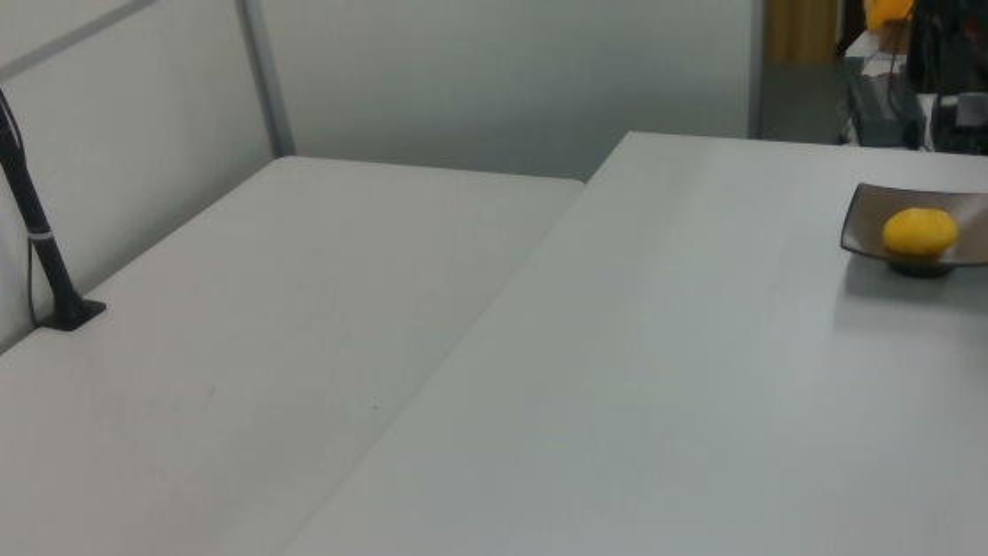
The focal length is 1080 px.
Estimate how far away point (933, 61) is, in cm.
116.8
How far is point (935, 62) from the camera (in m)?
1.167
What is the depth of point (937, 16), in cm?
114.0
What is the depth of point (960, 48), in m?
1.124
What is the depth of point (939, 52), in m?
1.167
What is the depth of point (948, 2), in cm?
112.7
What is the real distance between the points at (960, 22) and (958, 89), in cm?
6.8
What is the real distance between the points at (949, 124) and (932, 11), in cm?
12.4
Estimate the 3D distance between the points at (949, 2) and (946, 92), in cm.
9.0
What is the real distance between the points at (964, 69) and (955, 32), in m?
0.045
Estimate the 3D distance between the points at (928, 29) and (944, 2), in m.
0.062
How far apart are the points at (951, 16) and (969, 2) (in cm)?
2.1
